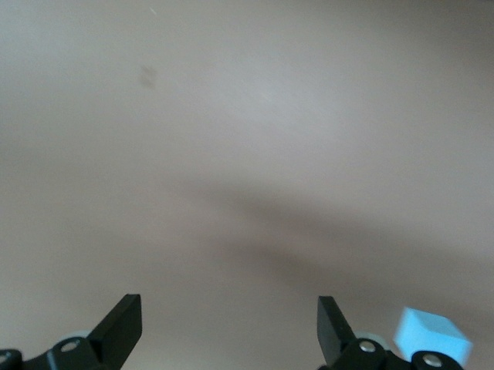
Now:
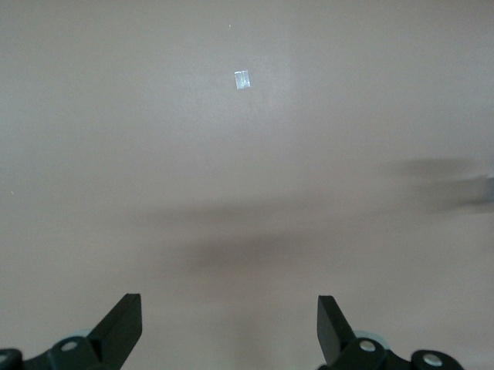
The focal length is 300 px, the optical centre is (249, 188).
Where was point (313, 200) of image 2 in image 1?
[183, 246]
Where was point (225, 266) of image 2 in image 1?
[69, 275]
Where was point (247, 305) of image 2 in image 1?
[79, 326]
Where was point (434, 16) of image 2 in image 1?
[396, 89]
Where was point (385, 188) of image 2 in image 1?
[269, 267]
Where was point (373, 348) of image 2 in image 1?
on the gripper
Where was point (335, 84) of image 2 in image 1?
[249, 125]
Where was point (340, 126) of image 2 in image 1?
[239, 176]
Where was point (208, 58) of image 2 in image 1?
[116, 44]
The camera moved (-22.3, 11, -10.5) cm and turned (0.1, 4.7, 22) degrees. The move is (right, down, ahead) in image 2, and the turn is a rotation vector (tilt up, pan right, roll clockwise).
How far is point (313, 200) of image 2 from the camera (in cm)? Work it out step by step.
Match in image 1: (183, 246)
Lens distortion: small
With the camera's turn undone = (183, 246) rotated by (-0.1, -4.7, -22) degrees = (185, 273)
Shift in x = 185 - 313 = -128 px
Pixels from centre = 185 - 249 = -64 px
Depth = (focal length × move right - pixels from centre × move ahead) / shift = (300 × (-22.3) - (-64) × (-10.5)) / (-128) = (-6690 - 672) / (-128) = -7362 / (-128) = 57.5 cm
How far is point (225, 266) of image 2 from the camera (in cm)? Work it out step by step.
Match in image 1: (69, 275)
Lens distortion: small
With the camera's turn undone = (69, 275) rotated by (-0.1, -4.7, -22) degrees = (84, 349)
Shift in x = 84 - 225 = -141 px
Pixels from centre = 84 - 249 = -165 px
Depth = (focal length × move right - pixels from centre × move ahead) / shift = (300 × (-22.3) - (-165) × (-10.5)) / (-141) = (-6690 - 1732.5) / (-141) = -8422.5 / (-141) = 59.7 cm
